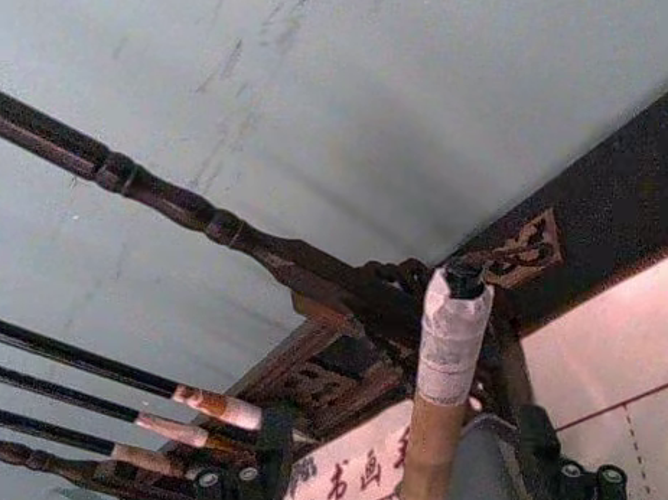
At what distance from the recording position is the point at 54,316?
47.8 centimetres

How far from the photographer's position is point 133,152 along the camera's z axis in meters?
0.338

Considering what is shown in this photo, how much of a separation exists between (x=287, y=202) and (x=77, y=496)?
0.681 m

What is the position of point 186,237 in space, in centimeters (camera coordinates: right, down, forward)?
(-9.8, -0.9, 39.2)

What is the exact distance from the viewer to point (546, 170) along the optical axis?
0.324 m

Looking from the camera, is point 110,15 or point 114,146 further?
point 114,146

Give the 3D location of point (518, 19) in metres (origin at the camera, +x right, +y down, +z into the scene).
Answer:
(0.086, -0.108, 0.258)

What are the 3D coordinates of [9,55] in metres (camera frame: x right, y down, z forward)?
(-0.162, -0.098, 0.295)

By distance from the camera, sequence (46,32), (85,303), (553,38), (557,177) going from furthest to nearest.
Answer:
(85,303), (557,177), (46,32), (553,38)

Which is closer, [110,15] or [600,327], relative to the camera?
[600,327]

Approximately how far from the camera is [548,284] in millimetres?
285

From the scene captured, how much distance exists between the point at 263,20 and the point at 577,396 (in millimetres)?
224

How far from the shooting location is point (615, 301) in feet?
0.794

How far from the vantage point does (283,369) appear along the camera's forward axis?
10.78 inches

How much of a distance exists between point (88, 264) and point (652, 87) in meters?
0.381

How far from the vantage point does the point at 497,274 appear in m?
0.318

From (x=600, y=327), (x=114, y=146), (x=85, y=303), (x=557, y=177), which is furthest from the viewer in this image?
(x=85, y=303)

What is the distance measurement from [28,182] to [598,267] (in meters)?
0.333

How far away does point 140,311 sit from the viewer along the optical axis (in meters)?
0.465

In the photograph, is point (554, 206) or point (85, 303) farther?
point (85, 303)

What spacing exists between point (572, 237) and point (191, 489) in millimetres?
297

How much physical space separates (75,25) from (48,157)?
4.83 inches

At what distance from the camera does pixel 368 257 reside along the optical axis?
0.394m
